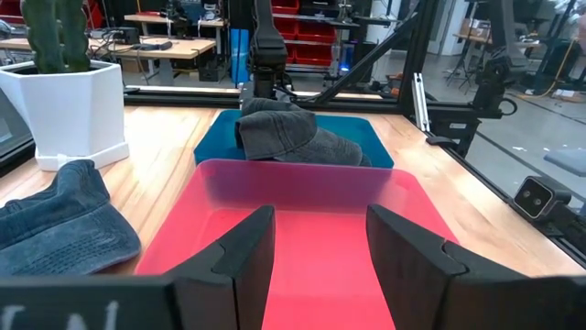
Operator: From the camera's view, can you rule out the denim hat at (68, 235) being to the left of the grey hat at (279, 136)?
Robot: No.
Operator: A hand reaching in from which edge of the photo is more likely to knock the denim hat at (68, 235), left or right?
Robot: Left.
